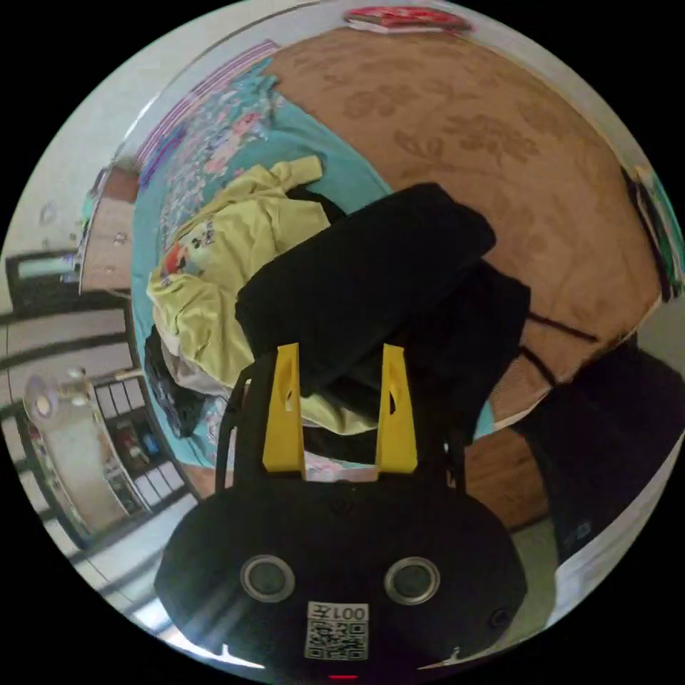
What is the depth value of the spot at <375, 488> (centimetres)? Leave out the unit.
=> 5.1
Is the separation between the spot at <327, 516> and the camera under 3.3 centimetres? Return a boolean.
=> false
How far is the spot at <375, 488> away from the spot at <327, 516> (centimetres)? Leave out the unit.
=> 1.6
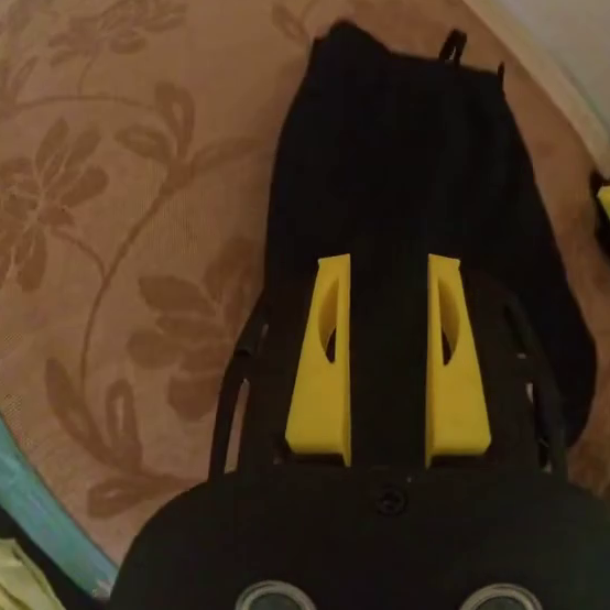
What is the depth value of the spot at <151, 226> (centimetres)? Leave out the unit.
=> 25.5
Is the separation between the spot at <228, 175> and the camera under 46 centimetres? Return a boolean.
=> true
How far is the spot at <124, 247> away from the spot at <143, 83> (centimetres)? Leave out the unit.
=> 18.1
